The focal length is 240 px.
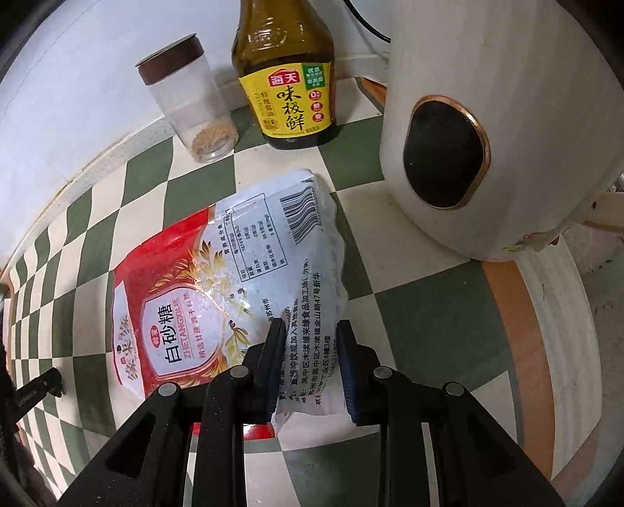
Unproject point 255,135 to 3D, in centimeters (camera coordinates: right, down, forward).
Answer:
(-5.3, -12.7, 20.6)

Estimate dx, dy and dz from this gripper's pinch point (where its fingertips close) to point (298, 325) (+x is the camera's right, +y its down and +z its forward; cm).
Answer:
(-0.7, -0.8, -1.8)

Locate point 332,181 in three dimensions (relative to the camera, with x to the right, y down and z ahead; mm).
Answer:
(16, -62, 172)

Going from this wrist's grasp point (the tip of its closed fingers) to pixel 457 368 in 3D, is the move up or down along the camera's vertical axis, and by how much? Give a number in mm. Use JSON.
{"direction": "down", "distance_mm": 24}

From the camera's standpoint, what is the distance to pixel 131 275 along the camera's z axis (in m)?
0.153

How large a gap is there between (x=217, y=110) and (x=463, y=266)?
9.07 inches

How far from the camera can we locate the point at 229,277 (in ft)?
0.463

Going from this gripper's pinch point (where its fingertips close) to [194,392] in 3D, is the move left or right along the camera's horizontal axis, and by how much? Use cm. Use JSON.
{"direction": "left", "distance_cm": 4.3}

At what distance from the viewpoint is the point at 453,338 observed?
0.393 ft

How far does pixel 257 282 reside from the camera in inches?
5.38

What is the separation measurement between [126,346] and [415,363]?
0.641ft

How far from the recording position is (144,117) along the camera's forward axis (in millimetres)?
200

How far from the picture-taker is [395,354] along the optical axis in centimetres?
12.3

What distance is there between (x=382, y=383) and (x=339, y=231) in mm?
104

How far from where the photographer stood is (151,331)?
135 millimetres

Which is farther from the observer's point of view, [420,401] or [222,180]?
[222,180]

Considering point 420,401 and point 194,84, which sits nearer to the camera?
point 420,401

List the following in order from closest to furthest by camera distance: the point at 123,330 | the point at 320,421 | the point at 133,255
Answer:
the point at 320,421 < the point at 123,330 < the point at 133,255

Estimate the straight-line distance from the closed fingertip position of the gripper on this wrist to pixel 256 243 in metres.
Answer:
0.063

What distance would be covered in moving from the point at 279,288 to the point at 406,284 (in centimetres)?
7.5

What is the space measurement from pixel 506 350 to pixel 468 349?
0.031 metres

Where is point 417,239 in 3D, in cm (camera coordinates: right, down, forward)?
(7.0, -1.7, 14.6)

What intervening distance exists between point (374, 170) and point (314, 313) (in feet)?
0.396

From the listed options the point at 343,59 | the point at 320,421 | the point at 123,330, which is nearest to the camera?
the point at 320,421

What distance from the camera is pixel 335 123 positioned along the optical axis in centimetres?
18.9

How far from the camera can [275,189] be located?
6.13 inches

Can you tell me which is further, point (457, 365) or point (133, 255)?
point (133, 255)
